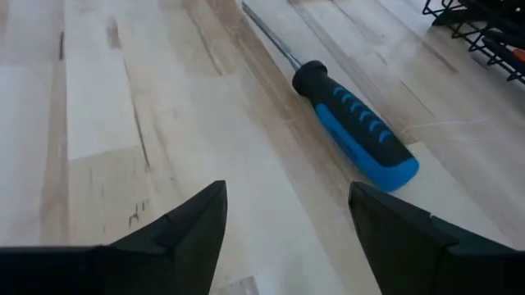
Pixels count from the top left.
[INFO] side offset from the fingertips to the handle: 0.055 metres right
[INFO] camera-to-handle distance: 0.182 metres
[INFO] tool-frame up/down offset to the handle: 0.003 metres up
